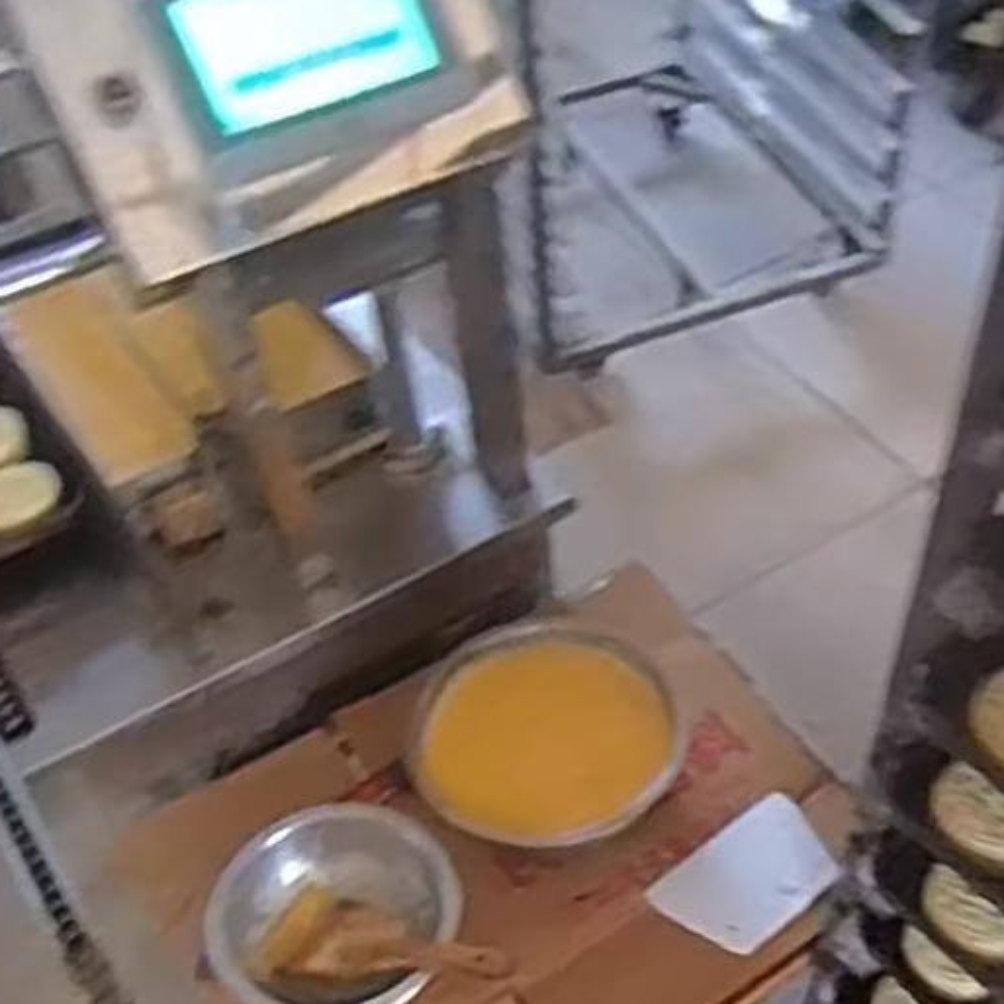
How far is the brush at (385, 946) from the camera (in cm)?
101.2
